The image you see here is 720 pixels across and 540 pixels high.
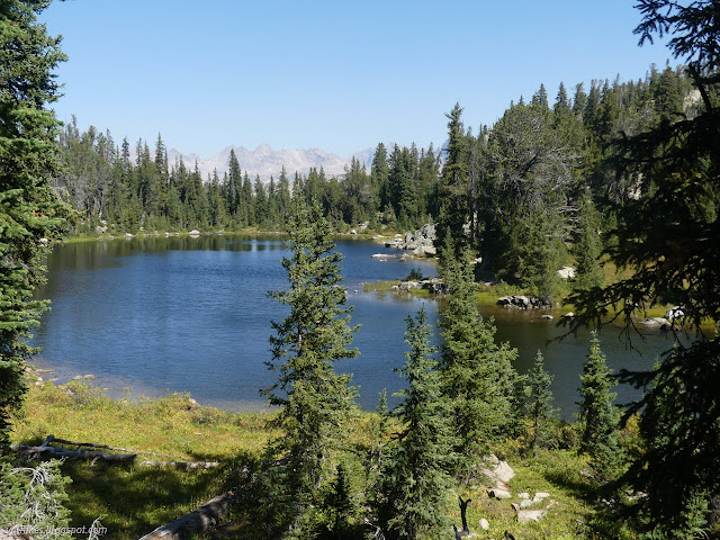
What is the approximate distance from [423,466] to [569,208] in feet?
210

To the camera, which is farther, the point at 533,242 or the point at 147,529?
the point at 533,242

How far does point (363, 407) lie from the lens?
33.2 m

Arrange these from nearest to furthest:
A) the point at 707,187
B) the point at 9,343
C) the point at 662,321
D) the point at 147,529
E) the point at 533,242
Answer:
the point at 707,187, the point at 9,343, the point at 147,529, the point at 662,321, the point at 533,242

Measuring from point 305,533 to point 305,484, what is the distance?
208 cm

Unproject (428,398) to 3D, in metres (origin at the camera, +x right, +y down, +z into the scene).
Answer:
(2.01, 3.80, 14.72)

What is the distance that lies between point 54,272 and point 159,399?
55.9 meters

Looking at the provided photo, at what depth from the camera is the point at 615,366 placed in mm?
37938

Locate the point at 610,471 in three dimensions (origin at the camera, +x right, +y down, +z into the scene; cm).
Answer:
(1087, 877, 2170)

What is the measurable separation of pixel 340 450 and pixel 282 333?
4518 millimetres

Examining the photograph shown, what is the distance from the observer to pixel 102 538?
51.0ft

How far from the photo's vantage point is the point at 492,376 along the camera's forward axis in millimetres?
22719

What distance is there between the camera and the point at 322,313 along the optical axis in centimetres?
1762

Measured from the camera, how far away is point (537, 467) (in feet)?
82.1

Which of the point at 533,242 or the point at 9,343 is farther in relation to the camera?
the point at 533,242

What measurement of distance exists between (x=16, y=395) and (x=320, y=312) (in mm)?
9186

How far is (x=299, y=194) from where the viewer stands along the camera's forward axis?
1856cm

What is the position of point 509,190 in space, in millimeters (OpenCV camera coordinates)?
(21204, -11282, 71062)

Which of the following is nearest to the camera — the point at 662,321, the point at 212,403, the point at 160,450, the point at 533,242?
the point at 160,450

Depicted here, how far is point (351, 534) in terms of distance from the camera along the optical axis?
1440cm

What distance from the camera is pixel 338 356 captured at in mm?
18016

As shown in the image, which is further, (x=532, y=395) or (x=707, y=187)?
(x=532, y=395)

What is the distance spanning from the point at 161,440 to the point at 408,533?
17116 mm
